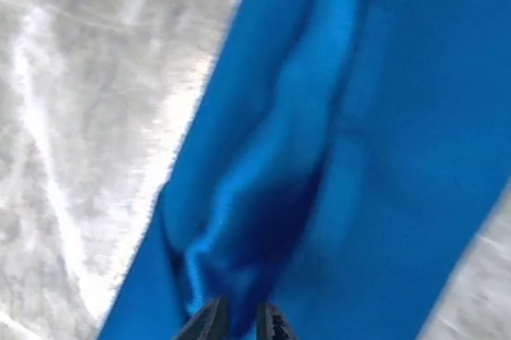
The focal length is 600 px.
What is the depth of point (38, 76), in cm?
17.6
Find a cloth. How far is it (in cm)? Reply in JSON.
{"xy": [415, 14], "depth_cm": 16.0}
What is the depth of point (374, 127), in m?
0.169
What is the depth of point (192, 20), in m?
0.169
